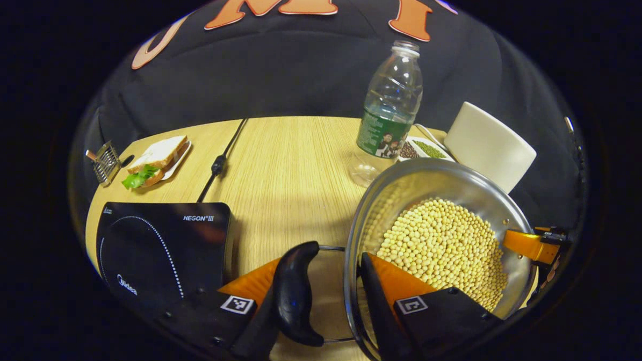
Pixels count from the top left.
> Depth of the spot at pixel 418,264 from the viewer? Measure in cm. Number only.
13.9
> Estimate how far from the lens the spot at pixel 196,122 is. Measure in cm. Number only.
40.7
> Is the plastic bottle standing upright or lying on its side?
Standing upright
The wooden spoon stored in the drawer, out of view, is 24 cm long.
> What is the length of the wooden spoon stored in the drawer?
The wooden spoon is 24 cm long.
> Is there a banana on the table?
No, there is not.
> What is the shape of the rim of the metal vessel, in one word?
Round
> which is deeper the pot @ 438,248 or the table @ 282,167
table
